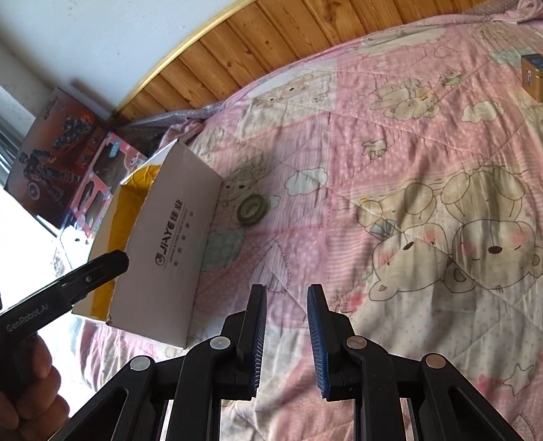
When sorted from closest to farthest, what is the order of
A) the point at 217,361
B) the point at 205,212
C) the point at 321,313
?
the point at 217,361
the point at 321,313
the point at 205,212

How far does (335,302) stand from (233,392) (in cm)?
19.2

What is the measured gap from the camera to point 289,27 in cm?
48.8

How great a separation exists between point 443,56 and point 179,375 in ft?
1.737

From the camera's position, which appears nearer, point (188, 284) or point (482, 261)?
point (482, 261)

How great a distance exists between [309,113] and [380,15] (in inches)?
12.21

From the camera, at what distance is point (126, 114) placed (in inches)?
31.79

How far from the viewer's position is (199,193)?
0.420 m

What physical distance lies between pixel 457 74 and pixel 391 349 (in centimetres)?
39.7

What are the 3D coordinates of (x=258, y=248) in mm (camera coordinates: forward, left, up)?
(341, 17, -36)

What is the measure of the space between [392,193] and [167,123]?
773 millimetres

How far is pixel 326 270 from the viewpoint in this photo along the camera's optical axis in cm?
26.4

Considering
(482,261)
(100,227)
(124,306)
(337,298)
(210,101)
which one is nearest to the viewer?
(482,261)

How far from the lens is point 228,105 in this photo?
69.6cm

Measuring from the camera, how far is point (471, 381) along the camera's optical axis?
0.127 m

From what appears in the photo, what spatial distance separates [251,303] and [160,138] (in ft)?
2.824

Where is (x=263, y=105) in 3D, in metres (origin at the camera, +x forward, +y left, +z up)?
(0.564, 0.019, 0.265)

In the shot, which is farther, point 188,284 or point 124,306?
point 188,284

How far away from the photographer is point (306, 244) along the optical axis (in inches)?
11.69

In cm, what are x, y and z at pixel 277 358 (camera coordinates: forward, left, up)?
(24.2, -0.5, -14.0)

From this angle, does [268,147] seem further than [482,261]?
Yes

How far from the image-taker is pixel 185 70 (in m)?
0.634

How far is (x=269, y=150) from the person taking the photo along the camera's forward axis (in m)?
0.443
